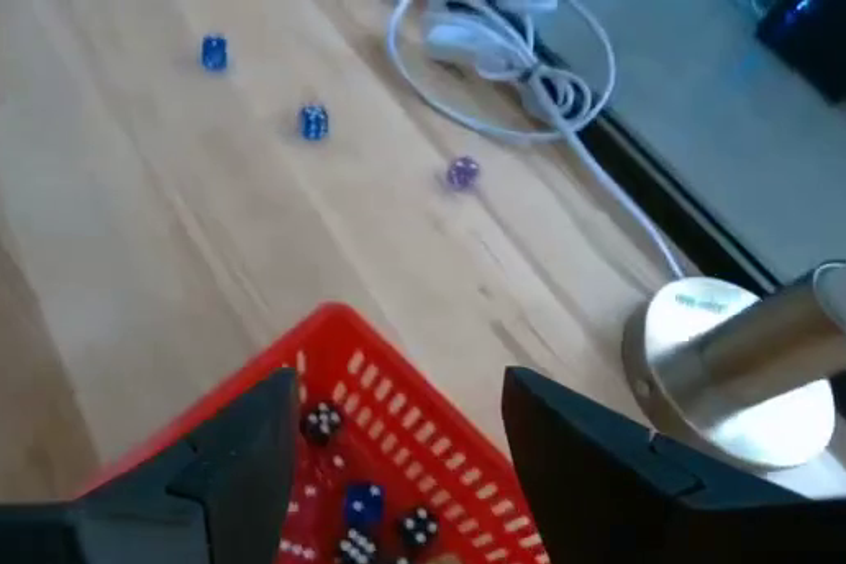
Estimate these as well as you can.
Is the gripper pointing at the dice near (320, 423) tightly enough, meaning within 1.4 inches?
Nope.

Please report the distance between the fingertips and the red basket near (415, 450).
3.6 inches.

How far in front of the tool tip does the dice near (320, 423) sit along the gripper's axis, ignoring sideways offset?
3.1 inches.

